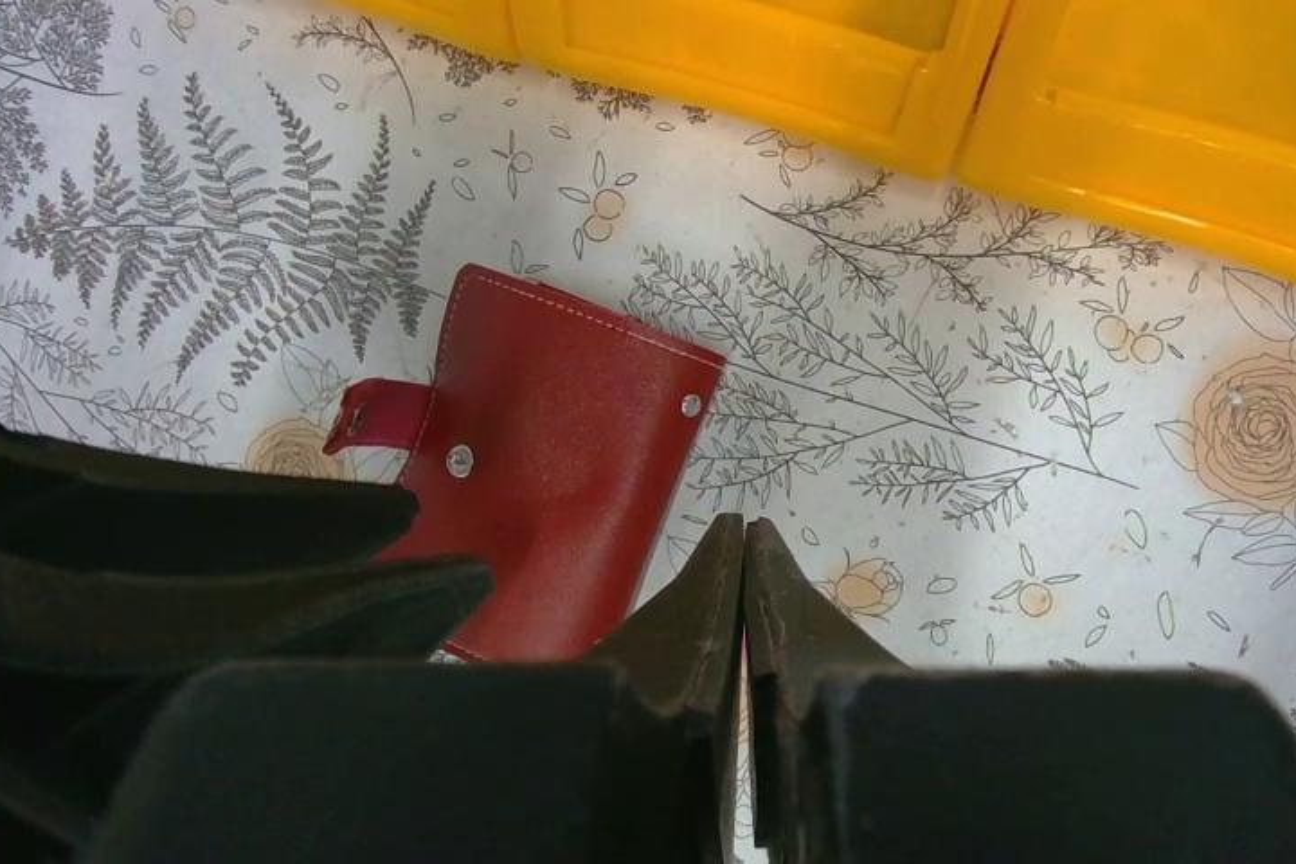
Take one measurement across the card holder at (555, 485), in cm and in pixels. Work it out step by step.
True span ≈ 8.9 cm
Edges: (341, 406), (659, 532)
Apparent span = sqrt((659 - 341)^2 + (532 - 406)^2) = 342 px
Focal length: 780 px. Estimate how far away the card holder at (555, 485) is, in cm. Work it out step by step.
Distance = focal length * true span / apparent span = 780 * 8.9 / 342 = 20.3 cm
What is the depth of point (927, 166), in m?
0.191
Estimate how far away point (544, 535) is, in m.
0.211
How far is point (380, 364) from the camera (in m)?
0.245
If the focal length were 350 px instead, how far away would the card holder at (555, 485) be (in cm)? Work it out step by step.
Distance = focal length * true span / apparent span = 350 * 8.9 / 342 = 9.1 cm
